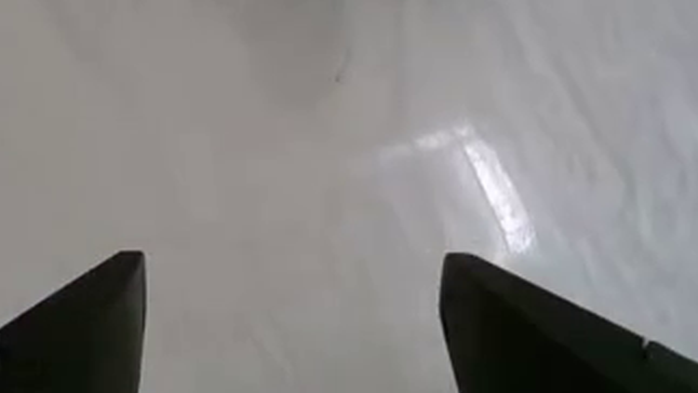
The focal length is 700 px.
**Question:** Pixel [517, 286] and pixel [247, 350]: how much farther off is the second one? I need it in centimeters.
**Answer:** Roughly 15.3 centimetres.

**Question:** what is distance of pixel [591, 52] to the camera
I need it in centimeters.
**Answer:** It's 28.1 centimetres away.

**Question:** camera distance: pixel [556, 357] less than pixel [658, 18]?
**Answer:** yes

